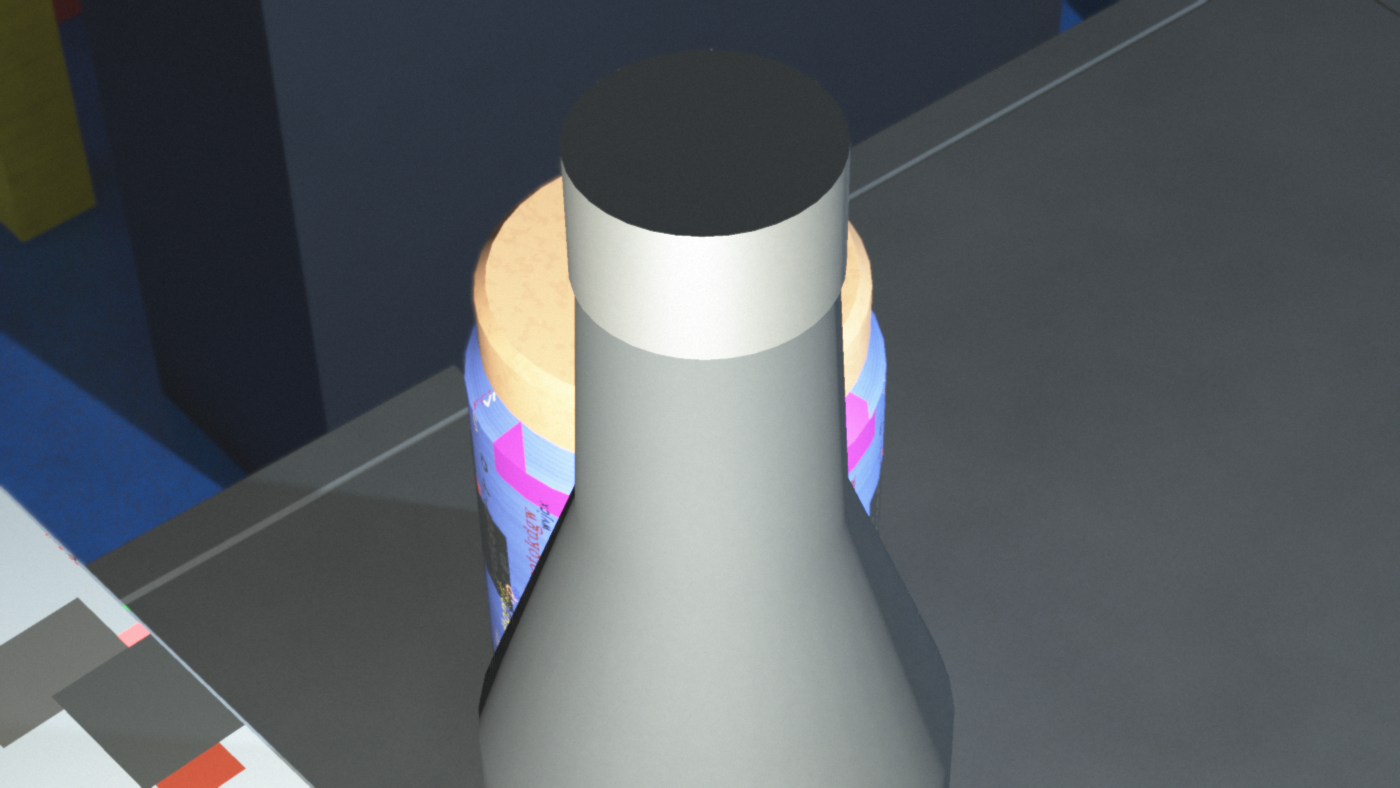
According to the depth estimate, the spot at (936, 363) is 60.3 cm from the camera.
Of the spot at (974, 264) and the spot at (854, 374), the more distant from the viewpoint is the spot at (974, 264).
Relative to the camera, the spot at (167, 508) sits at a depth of 248.0 cm.
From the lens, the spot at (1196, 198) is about 63.8 cm away.
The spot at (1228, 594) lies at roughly 55.7 cm from the camera.
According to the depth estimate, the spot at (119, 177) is 239.0 cm from the camera.
